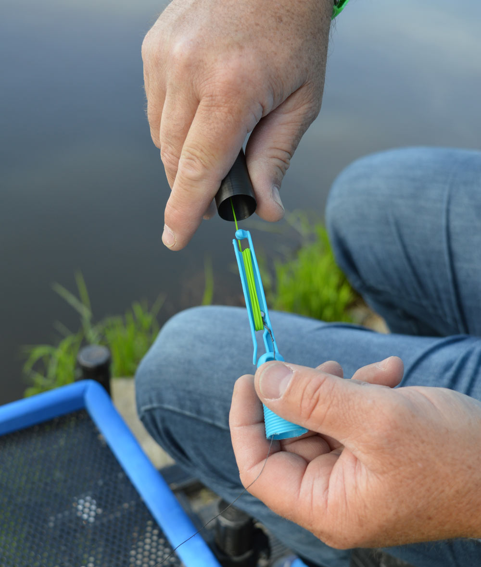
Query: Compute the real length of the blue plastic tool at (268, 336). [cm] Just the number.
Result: 12.5
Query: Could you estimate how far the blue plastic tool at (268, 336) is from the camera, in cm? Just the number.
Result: 46.2
